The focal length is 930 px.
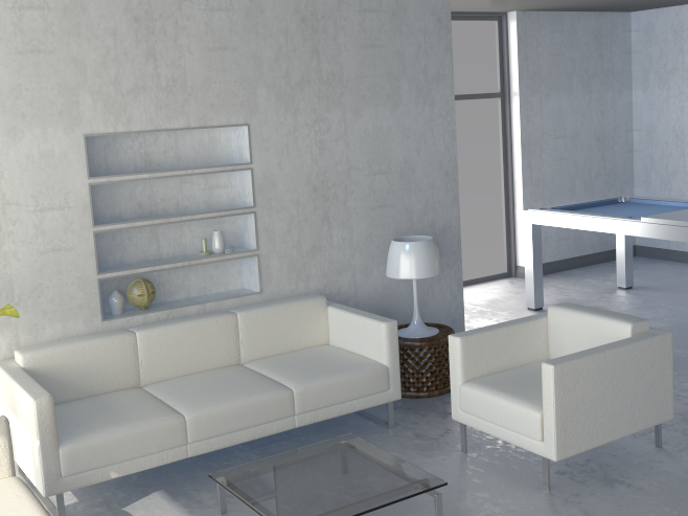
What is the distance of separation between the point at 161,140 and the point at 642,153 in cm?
570

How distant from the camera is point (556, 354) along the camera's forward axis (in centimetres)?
480

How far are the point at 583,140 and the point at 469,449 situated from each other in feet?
16.7

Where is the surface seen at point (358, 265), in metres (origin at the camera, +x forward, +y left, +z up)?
(5.80, -0.09, -0.05)

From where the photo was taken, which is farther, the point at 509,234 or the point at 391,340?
the point at 509,234

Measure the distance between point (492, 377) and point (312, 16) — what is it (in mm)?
2379

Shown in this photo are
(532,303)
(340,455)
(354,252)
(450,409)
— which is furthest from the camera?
(532,303)

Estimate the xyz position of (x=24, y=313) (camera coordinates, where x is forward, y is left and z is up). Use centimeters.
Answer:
(480, 160, -28)

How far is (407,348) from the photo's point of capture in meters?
5.50

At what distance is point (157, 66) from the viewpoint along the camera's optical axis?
5.00 metres

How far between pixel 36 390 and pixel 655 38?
7030 mm

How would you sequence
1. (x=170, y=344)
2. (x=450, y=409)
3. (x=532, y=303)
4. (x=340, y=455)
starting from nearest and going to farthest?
(x=340, y=455)
(x=170, y=344)
(x=450, y=409)
(x=532, y=303)

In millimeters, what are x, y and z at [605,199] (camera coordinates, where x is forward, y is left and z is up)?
(7720, -2218, 494)

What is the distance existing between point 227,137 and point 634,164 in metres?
5.36

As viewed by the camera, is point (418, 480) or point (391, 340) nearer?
point (418, 480)

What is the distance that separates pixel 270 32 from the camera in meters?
5.31

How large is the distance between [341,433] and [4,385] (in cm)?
171

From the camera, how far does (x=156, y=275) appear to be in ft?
17.6

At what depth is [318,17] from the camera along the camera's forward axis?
17.9 ft

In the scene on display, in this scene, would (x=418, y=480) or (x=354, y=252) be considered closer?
(x=418, y=480)

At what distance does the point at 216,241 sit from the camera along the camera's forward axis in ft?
17.7

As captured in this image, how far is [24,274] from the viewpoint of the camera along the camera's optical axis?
4.78m

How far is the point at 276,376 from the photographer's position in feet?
16.1
